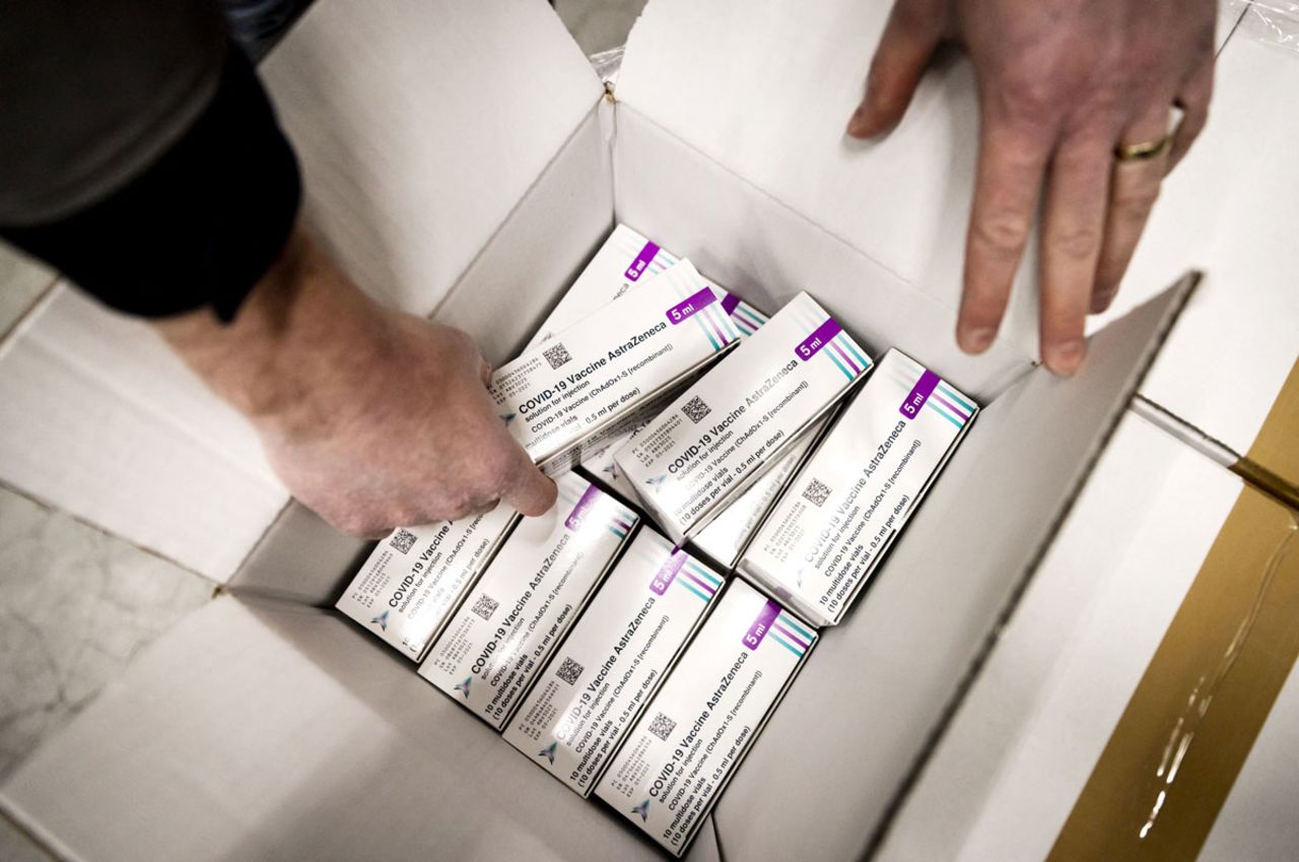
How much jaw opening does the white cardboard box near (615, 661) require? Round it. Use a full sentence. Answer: The real-world width of the white cardboard box near (615, 661) is close to 2 inches.
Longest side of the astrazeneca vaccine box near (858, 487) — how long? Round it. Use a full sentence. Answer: The true length of the astrazeneca vaccine box near (858, 487), not its pixel size, is 5 inches.
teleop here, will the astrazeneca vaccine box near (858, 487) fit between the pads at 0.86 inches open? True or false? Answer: false
